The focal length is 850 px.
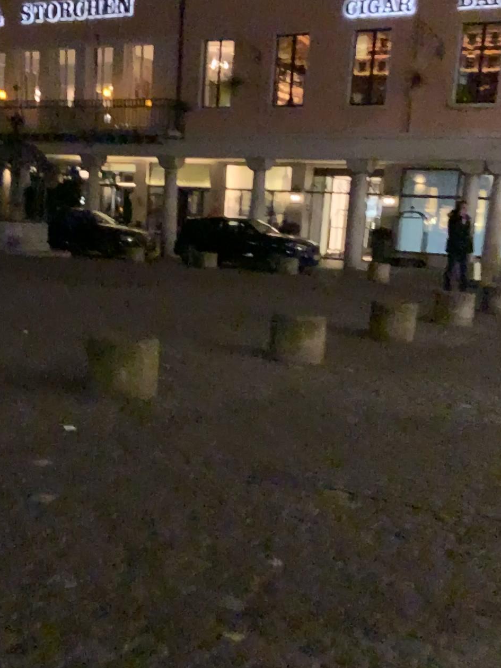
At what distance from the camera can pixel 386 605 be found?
9.21 ft

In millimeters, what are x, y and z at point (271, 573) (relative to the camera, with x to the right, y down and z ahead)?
(77, 858, 3005)

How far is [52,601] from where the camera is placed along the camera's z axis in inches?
105

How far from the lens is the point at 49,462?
423 centimetres

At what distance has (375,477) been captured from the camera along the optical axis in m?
4.26

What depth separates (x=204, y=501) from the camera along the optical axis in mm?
3770

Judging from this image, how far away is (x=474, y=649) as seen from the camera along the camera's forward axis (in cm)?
255

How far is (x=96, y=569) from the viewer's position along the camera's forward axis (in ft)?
9.67

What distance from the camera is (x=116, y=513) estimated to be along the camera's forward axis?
3.54 metres

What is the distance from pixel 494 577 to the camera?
10.2ft
